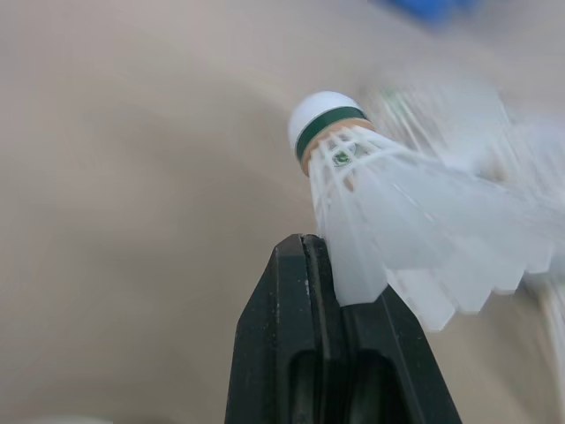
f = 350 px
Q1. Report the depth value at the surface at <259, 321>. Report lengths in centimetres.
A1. Approx. 6.2 centimetres

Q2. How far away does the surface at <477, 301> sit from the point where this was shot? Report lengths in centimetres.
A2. Approx. 10.0 centimetres

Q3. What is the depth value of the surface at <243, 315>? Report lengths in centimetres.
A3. Approx. 6.3 centimetres

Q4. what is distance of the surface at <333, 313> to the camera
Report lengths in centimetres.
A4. Approx. 6.3 centimetres

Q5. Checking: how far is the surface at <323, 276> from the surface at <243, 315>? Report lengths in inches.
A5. Approx. 0.7 inches

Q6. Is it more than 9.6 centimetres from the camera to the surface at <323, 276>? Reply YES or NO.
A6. NO

